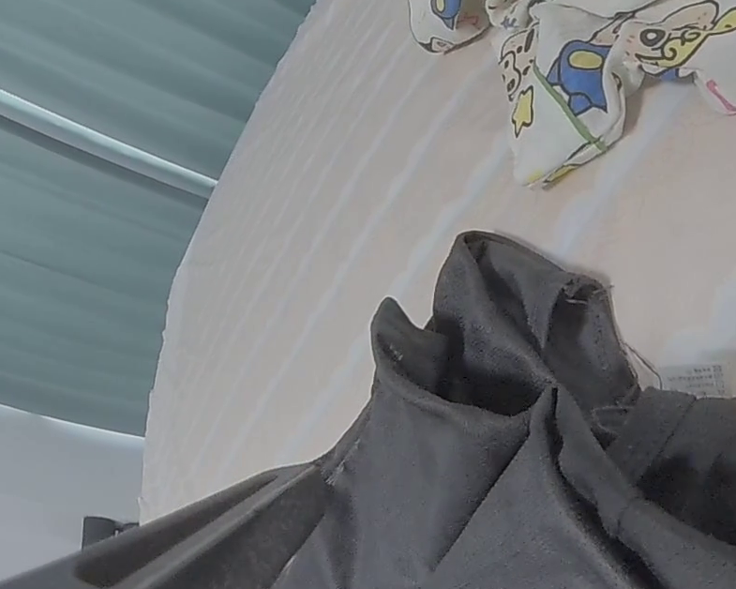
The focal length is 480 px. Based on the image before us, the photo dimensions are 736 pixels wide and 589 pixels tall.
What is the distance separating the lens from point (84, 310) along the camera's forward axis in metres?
2.017

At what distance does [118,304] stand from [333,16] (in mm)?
1649

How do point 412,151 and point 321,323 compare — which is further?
point 321,323

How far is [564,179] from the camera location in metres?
0.196

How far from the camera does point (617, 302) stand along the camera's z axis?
0.524 feet

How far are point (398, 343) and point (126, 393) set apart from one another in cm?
254.4

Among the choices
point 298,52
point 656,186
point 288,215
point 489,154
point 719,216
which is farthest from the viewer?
point 298,52

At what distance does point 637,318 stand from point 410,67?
1.045 feet

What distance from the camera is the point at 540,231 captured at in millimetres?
203

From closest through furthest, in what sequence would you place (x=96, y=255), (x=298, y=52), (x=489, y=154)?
1. (x=489, y=154)
2. (x=298, y=52)
3. (x=96, y=255)

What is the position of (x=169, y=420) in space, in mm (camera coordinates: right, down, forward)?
(-401, 250, 987)

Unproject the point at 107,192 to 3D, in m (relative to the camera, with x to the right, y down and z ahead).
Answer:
(-0.932, -0.324, 1.686)

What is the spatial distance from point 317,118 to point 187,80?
108.9 centimetres

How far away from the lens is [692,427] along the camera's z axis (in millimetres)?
100

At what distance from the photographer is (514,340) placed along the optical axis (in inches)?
6.74

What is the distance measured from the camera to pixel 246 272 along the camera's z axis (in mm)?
689

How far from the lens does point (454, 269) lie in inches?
8.25

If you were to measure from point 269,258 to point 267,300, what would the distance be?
0.065 meters

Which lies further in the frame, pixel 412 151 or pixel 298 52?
pixel 298 52

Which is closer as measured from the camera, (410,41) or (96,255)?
(410,41)

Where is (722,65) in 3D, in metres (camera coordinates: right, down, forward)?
(0.111, -0.074, 0.116)

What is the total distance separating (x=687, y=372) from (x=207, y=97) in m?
1.654

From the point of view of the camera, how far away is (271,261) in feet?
1.925
